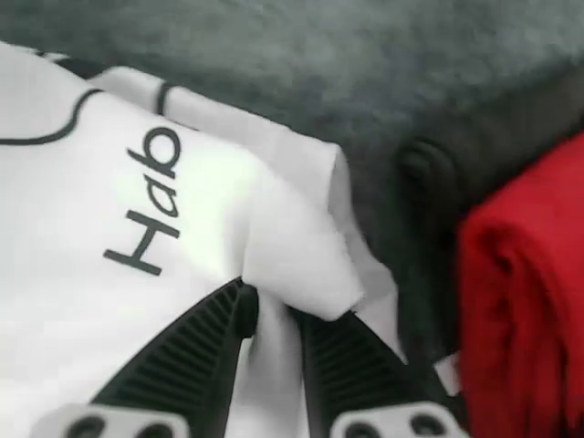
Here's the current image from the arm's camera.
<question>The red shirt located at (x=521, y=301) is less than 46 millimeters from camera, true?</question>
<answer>No.</answer>
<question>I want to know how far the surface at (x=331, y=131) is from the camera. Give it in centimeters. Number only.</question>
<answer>15.5</answer>
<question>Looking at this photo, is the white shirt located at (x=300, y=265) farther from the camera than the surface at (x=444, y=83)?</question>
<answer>No.</answer>
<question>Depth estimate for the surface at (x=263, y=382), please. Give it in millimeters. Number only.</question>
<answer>118</answer>
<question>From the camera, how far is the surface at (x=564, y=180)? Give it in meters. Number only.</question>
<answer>0.105</answer>
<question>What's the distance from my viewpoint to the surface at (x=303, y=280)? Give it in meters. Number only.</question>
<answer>0.105</answer>
